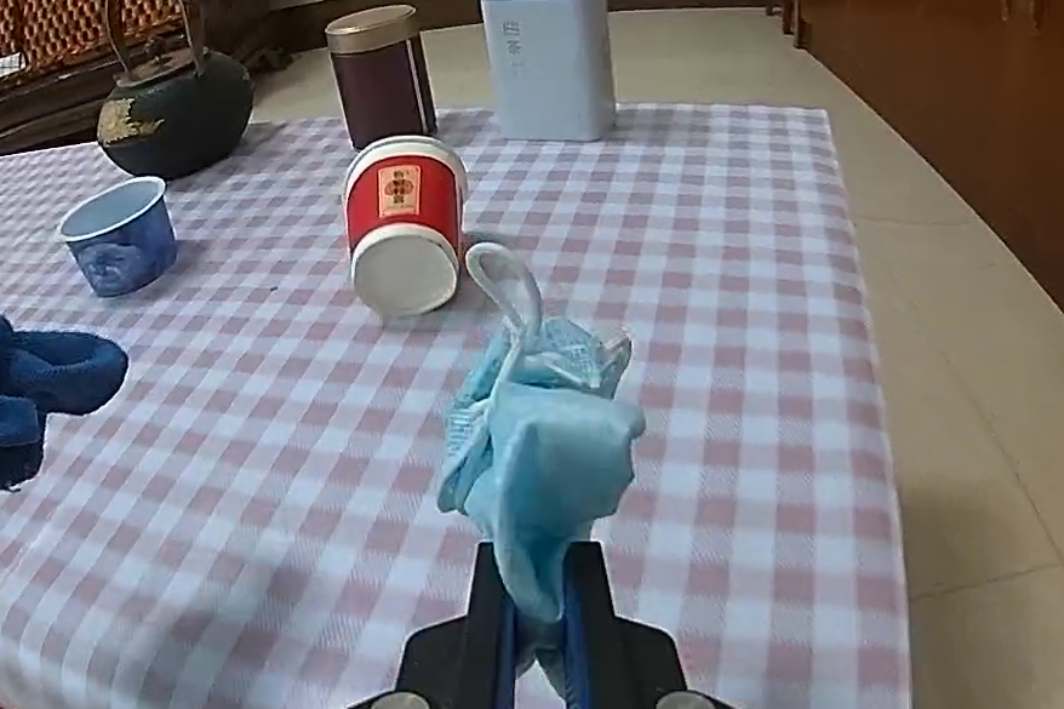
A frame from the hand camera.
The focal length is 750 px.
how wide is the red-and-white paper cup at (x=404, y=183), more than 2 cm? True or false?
true
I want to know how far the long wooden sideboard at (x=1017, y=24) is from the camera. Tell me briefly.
96.2 cm from the camera.
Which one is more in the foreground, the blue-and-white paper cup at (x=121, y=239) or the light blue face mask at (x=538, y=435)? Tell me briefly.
It's the light blue face mask.
